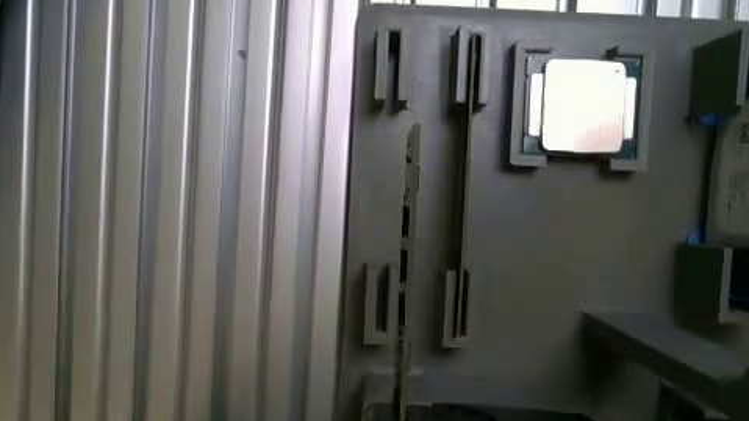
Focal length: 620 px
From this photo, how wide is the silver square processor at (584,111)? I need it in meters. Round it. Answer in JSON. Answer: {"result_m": 0.04}
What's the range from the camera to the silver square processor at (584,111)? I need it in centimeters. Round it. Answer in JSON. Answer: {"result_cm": 28}
